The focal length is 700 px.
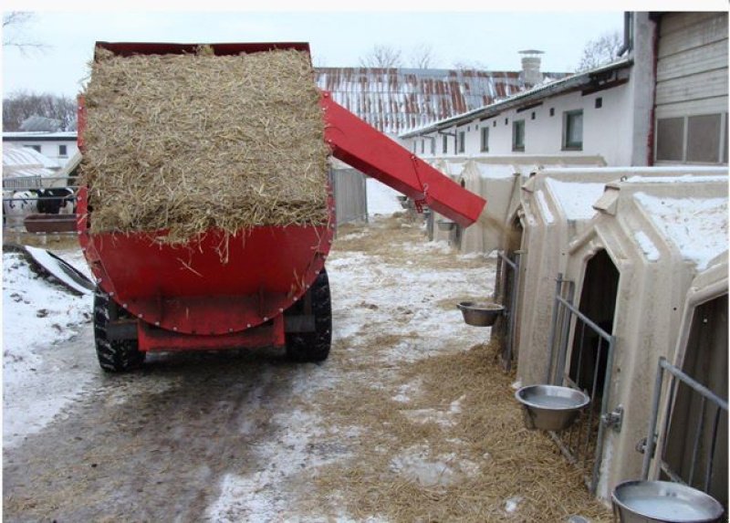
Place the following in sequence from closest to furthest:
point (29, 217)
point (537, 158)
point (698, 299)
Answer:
point (698, 299), point (537, 158), point (29, 217)

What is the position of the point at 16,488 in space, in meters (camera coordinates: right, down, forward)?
(-2.21, 1.44, 4.45)

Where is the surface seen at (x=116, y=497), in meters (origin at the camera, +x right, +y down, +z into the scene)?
(-1.53, 1.45, 4.31)

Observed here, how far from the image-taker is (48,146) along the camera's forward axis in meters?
54.2

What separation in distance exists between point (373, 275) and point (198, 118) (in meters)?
7.32

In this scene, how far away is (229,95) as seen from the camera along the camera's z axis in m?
5.45

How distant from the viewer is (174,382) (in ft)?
21.4

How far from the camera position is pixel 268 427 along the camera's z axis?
17.7 ft

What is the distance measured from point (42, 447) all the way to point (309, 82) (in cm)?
344

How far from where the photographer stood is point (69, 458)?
4891 millimetres

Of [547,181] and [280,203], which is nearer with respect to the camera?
[280,203]

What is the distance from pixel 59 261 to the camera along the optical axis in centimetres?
1117

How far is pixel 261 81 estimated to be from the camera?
562cm

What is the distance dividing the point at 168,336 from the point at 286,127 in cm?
207

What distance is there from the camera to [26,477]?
4.60 meters

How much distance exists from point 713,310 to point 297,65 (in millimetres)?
3835

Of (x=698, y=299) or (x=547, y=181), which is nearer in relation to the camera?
(x=698, y=299)

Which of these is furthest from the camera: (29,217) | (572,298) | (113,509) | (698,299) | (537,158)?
(29,217)

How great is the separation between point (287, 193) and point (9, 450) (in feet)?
8.97

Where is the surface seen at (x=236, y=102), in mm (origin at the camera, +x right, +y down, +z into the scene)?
(-983, -1217, 5375)

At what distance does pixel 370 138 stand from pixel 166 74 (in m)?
1.72

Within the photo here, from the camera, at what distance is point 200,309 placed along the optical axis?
569 centimetres
